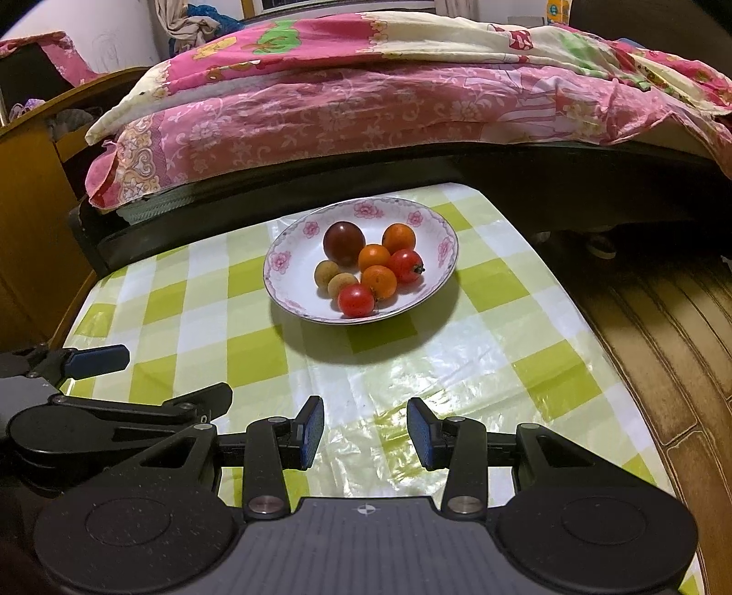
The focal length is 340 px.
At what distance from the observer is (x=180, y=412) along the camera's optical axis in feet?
0.44

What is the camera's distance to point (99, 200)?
33.5 centimetres

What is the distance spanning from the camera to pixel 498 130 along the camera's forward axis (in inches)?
14.55

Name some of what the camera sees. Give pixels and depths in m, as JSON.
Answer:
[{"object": "pink floral quilt", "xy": [389, 100], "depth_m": 0.341}, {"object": "white floral plate", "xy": [438, 274], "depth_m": 0.287}, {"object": "dark purple fruit", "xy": [343, 242], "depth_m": 0.311}]

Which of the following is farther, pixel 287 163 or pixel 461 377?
pixel 287 163

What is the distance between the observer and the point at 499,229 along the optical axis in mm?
346

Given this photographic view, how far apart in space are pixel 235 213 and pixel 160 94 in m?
0.22

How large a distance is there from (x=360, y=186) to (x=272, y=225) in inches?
4.68

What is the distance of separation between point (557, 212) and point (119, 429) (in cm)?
59.0

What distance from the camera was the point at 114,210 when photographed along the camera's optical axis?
0.40 m

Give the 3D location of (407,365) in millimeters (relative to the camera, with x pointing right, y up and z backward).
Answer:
(30, -33, -258)

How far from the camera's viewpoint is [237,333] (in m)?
0.30

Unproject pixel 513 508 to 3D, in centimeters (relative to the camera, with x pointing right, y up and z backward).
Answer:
(2.7, -3.4, -5.2)

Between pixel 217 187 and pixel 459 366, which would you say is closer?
pixel 459 366

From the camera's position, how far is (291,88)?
1.081ft

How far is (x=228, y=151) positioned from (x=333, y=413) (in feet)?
1.07

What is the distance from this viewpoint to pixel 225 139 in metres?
0.34

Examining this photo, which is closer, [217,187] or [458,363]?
[458,363]
